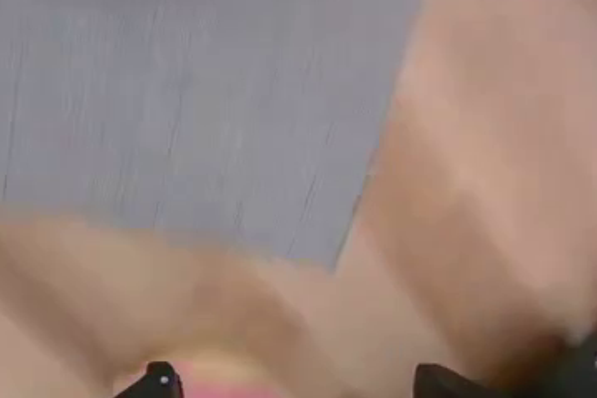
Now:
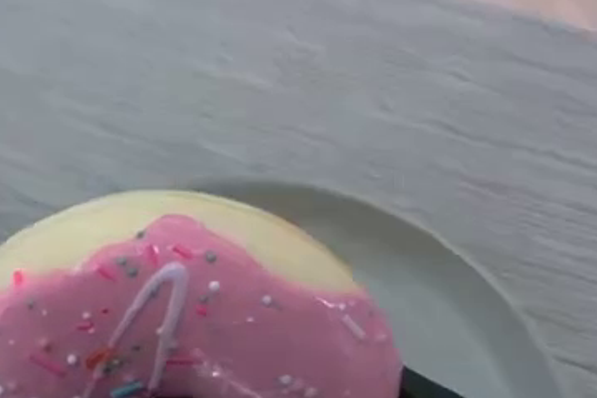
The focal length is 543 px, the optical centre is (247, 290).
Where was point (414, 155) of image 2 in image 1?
out of view
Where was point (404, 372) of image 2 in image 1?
on the gripper
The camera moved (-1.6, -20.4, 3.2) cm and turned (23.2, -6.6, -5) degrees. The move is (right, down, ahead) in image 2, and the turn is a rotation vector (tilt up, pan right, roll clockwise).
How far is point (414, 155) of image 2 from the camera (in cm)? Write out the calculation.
In image 1: out of view, so can't triangulate
Depth: about 17.7 cm
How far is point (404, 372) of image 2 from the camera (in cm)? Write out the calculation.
In image 1: it moves with the camera, so can't triangulate
Depth: about 9.9 cm
